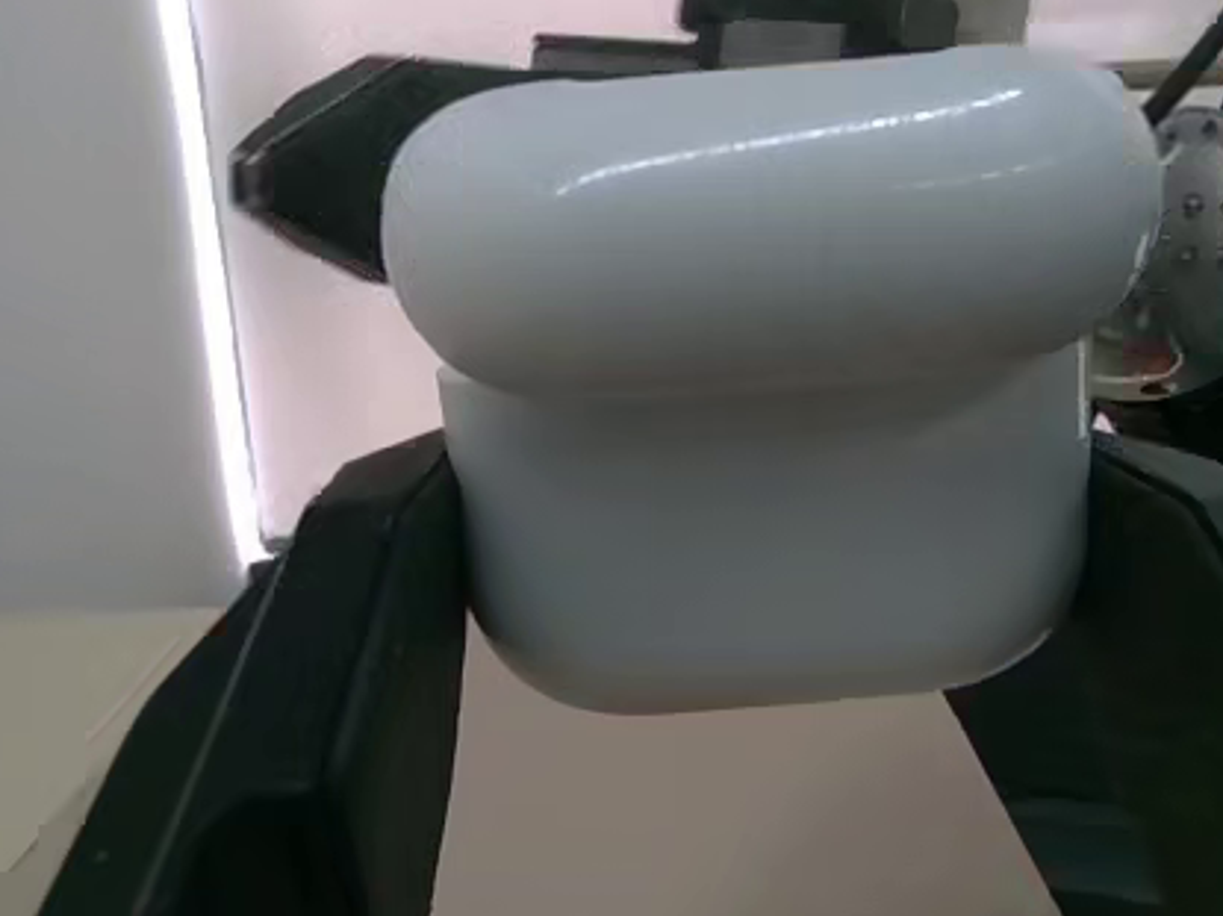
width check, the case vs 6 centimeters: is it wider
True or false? false
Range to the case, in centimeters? around 8.7 centimeters
